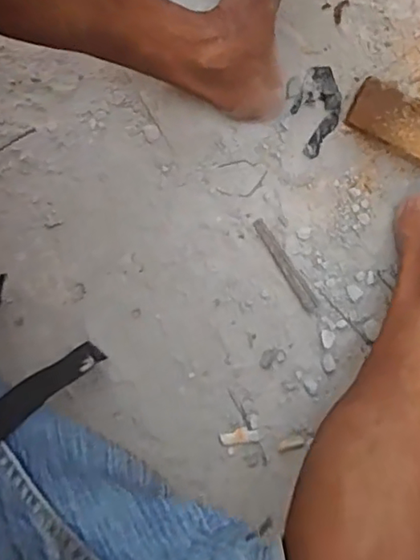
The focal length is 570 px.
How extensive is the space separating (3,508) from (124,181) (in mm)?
300

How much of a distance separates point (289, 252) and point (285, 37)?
9.12 inches

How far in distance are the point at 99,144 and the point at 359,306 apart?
31.6 cm

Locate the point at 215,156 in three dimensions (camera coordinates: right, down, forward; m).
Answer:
(0.006, -0.132, 0.577)

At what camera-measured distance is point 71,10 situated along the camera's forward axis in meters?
0.414

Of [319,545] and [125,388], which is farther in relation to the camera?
[125,388]

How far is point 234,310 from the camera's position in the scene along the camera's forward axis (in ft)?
1.939

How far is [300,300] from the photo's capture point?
589mm

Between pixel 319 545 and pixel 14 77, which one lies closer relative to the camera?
pixel 319 545

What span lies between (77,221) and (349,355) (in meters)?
0.308

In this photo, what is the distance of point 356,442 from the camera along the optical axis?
43.8cm

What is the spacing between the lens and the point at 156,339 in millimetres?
603

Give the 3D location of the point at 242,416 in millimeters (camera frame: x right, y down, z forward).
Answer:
(36, 126, 602)

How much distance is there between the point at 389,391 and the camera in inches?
17.95

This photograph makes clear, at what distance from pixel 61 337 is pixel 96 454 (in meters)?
0.186

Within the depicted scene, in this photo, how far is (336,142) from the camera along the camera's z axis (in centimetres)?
57.8

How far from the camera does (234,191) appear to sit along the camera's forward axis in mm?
584

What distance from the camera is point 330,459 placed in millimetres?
438

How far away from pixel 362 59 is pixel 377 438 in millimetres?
381

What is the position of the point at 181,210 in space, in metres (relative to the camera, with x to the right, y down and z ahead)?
(-0.028, -0.076, 0.589)
